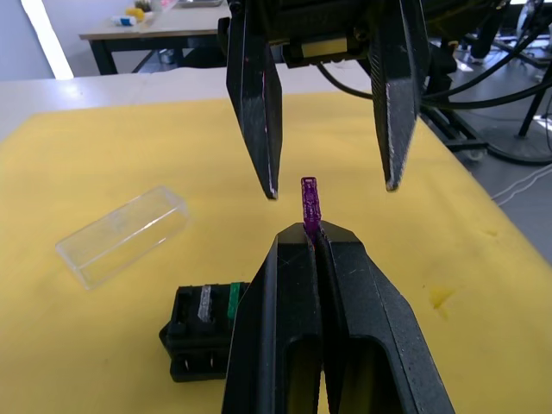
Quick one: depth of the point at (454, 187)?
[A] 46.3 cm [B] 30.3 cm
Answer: [B] 30.3 cm
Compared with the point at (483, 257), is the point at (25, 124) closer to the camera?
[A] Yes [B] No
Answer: [B] No
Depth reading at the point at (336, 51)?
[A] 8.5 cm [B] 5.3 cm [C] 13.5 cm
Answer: [C] 13.5 cm
